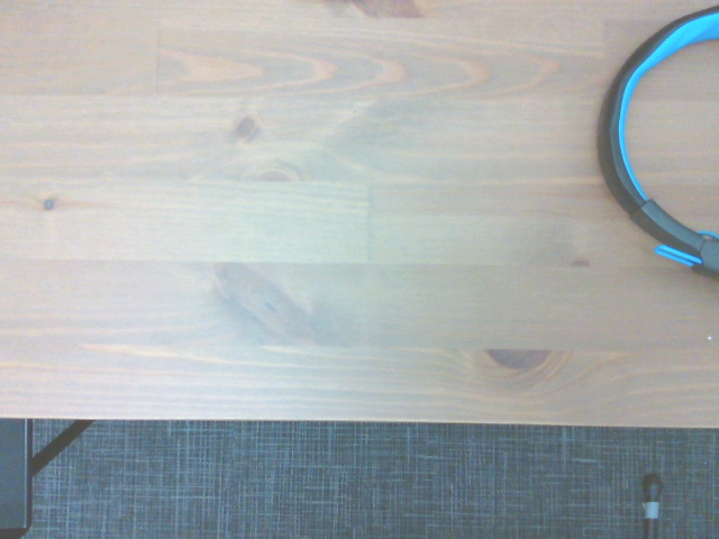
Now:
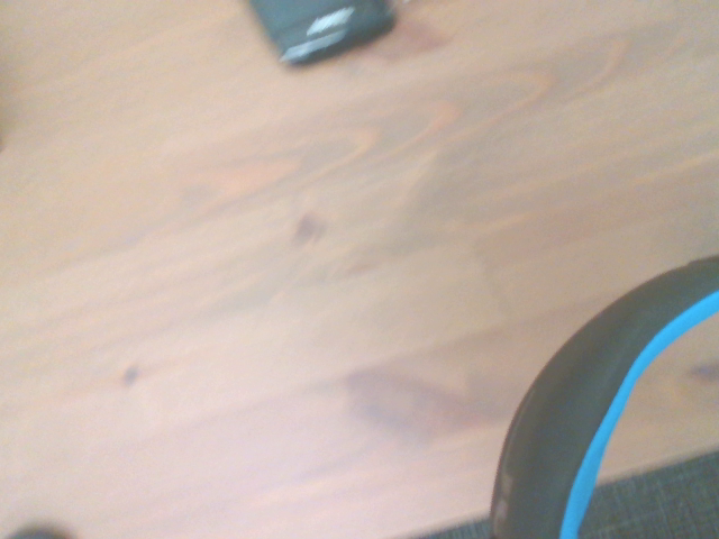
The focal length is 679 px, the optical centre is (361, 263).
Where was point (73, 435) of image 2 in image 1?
out of view
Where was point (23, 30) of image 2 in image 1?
out of view
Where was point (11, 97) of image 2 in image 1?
out of view
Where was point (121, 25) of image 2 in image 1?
out of view
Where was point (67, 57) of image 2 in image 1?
out of view
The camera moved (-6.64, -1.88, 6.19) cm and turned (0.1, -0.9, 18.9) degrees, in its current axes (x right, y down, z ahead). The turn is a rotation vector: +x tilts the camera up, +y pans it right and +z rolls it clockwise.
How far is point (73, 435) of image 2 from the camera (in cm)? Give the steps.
Match in image 1: out of view, so can't triangulate
Depth ≈ 30.9 cm
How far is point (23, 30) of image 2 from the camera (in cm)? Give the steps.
Match in image 1: out of view, so can't triangulate
Depth ≈ 37.1 cm
